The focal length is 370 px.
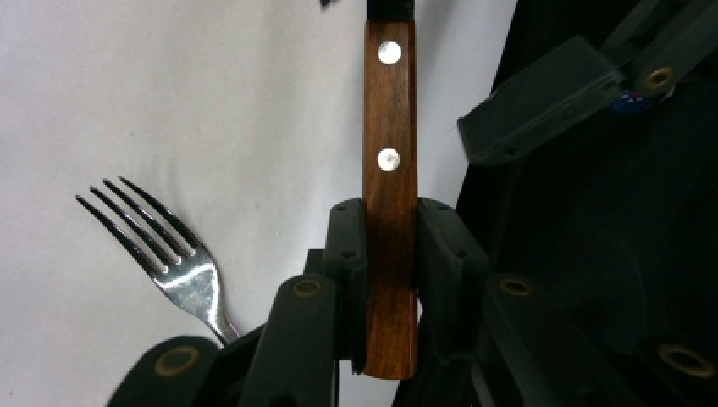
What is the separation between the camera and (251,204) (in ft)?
0.52

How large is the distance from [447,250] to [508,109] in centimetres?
5.7

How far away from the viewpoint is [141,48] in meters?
0.14

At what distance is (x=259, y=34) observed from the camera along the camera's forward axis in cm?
15.4

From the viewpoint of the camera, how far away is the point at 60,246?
0.14 metres

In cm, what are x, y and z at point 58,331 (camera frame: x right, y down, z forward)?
(-11.8, 5.0, 14.3)

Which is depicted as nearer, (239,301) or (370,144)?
(370,144)

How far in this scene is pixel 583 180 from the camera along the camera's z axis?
208mm

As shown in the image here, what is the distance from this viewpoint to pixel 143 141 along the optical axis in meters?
0.15

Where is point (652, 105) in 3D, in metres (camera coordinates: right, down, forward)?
(0.169, -0.056, 0.210)

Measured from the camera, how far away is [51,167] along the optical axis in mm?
140

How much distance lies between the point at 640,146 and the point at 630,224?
45 mm

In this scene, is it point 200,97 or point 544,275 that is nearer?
point 200,97

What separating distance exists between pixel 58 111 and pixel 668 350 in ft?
0.63

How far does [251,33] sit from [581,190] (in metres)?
0.19

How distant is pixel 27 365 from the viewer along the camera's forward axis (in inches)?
5.57

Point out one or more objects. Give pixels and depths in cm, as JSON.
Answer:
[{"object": "fork", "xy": [182, 268], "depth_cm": 15.2}, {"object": "knife", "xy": [390, 128], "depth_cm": 8.3}]

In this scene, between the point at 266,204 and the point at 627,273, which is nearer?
the point at 266,204
